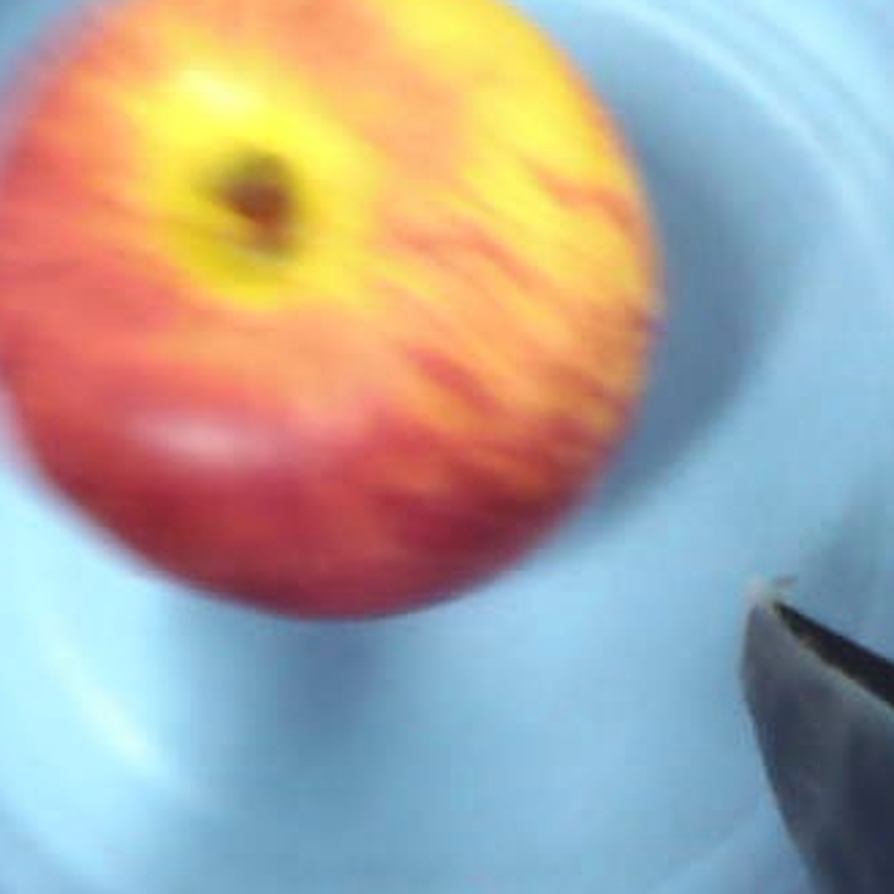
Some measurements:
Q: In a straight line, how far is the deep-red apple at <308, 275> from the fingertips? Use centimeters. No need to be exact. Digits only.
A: 5
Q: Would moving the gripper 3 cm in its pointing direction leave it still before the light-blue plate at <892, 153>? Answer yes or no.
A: Yes
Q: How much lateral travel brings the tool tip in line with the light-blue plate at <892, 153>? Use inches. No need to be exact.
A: right: 3
